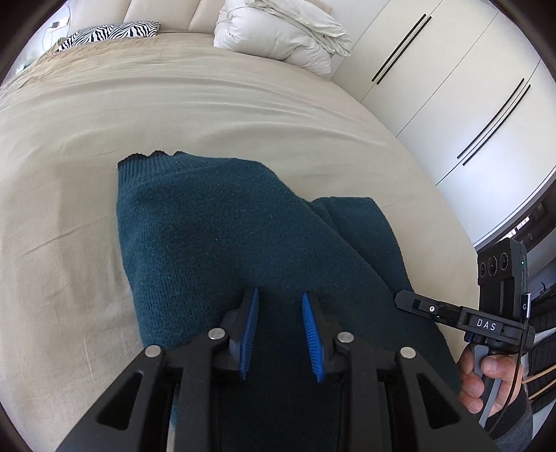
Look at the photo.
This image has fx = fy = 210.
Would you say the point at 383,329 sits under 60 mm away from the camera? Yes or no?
no
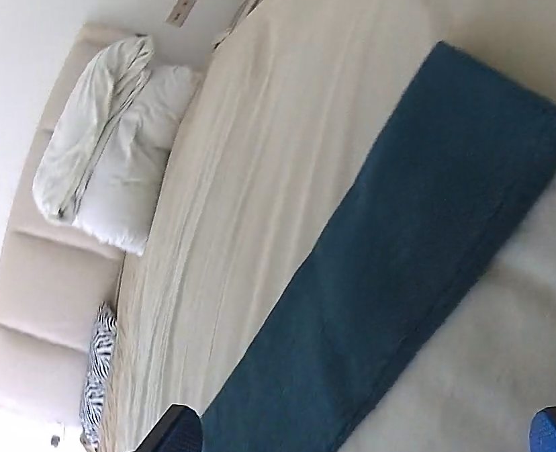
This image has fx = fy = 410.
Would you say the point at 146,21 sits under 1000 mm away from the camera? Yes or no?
no
